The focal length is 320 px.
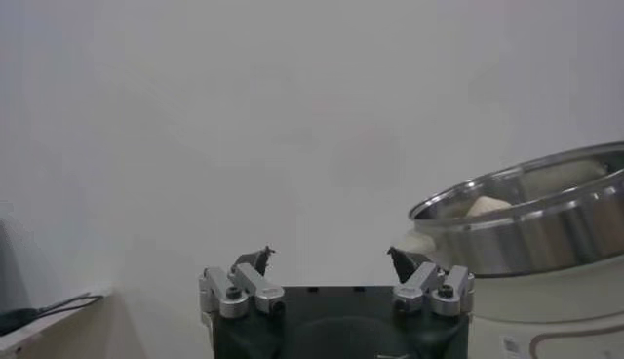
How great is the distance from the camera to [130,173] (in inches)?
24.47

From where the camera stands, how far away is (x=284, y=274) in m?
0.63

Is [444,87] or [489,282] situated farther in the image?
[444,87]

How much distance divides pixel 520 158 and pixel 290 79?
467 mm

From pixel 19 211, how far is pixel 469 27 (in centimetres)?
94.2

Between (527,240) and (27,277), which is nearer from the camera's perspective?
(527,240)

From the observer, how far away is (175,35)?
0.60 meters

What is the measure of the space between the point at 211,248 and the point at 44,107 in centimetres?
42.2

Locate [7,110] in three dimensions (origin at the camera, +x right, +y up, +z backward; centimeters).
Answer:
(-59.5, 13.6, -61.7)

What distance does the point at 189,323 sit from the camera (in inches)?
25.02

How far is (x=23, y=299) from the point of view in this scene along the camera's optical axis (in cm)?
63.6

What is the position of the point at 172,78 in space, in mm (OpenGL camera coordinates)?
(-271, 195, -610)

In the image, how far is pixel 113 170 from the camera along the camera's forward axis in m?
0.62

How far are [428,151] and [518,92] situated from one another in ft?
0.66

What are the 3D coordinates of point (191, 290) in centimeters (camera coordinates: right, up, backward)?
(-24.1, -21.6, -63.1)

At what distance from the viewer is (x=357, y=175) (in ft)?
2.04

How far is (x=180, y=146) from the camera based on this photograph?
61.8 centimetres

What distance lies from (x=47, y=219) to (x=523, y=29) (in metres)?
0.99

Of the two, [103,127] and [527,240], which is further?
[103,127]

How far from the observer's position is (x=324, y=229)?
24.71 inches

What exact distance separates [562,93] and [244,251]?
684 mm
